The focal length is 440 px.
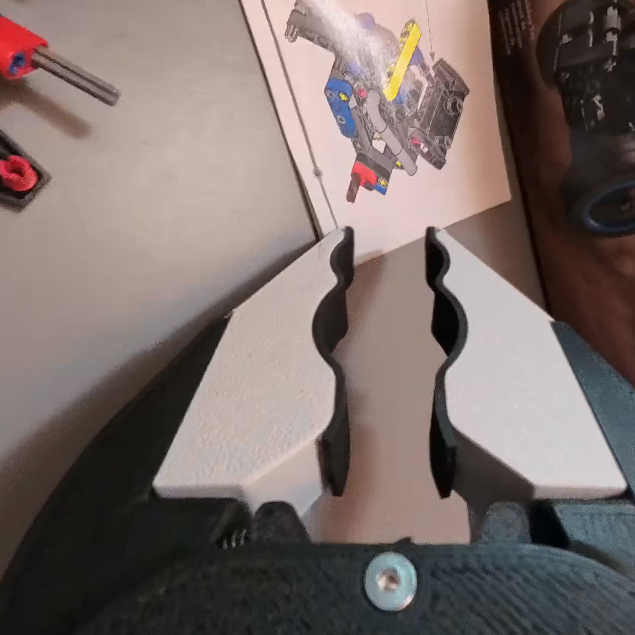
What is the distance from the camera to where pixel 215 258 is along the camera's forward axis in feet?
0.446

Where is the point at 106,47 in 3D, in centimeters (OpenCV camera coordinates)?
(-5.3, -7.1, 11.9)

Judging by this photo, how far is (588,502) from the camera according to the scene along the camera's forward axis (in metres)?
0.059

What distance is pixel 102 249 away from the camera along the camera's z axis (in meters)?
0.123

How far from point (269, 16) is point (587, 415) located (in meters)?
0.145

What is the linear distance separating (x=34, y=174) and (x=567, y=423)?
12.5 centimetres

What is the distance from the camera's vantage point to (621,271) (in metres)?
0.170

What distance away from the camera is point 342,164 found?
0.153 meters

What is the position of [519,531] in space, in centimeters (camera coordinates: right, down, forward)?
(2.7, 2.7, 5.7)

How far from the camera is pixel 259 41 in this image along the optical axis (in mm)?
136

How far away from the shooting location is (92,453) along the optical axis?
3.00 inches

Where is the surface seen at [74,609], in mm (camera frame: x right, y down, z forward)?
(-26, 32, 60)

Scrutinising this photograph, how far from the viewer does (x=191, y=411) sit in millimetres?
80

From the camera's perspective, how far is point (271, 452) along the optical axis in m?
0.072
